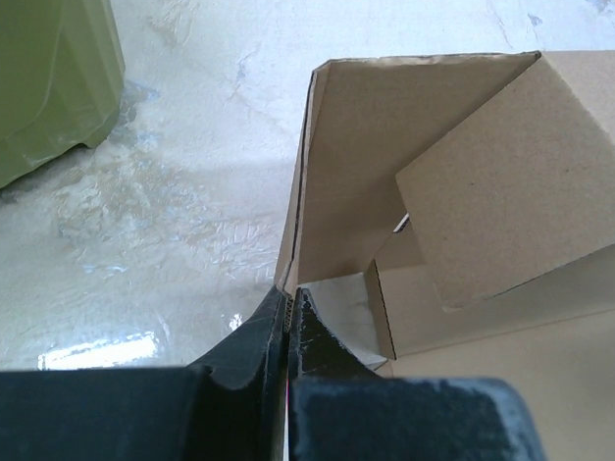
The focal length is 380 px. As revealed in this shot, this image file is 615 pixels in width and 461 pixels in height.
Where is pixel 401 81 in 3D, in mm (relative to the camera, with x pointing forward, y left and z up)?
(106, -26, 42)

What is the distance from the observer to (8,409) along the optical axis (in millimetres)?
31

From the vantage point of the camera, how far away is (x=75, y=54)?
184 millimetres

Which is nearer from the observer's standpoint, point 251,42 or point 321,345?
point 321,345

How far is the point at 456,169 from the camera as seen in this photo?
12.5 centimetres

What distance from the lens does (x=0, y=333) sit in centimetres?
21.1

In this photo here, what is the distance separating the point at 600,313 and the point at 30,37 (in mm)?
397

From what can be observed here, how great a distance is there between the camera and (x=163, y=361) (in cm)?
22.3

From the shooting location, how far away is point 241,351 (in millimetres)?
85

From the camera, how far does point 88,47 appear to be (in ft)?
0.625

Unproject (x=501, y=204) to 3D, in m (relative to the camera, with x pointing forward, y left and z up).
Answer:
(0.113, -0.058, 0.008)

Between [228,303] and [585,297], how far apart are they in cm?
27.2

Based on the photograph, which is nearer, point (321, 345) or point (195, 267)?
point (321, 345)

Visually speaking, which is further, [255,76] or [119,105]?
[255,76]

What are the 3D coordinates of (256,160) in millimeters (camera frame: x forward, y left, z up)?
(281, 37, 51)

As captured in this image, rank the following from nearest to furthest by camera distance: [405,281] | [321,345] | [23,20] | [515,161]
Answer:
[321,345] → [515,161] → [23,20] → [405,281]

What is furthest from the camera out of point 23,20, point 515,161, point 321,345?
point 23,20

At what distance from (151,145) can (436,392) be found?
10.81 inches

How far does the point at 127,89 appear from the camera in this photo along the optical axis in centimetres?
27.9

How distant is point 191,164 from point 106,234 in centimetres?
7.3

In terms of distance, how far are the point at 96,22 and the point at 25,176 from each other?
0.115 m

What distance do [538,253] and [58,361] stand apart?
0.785ft

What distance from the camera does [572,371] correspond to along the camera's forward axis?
10.68 inches
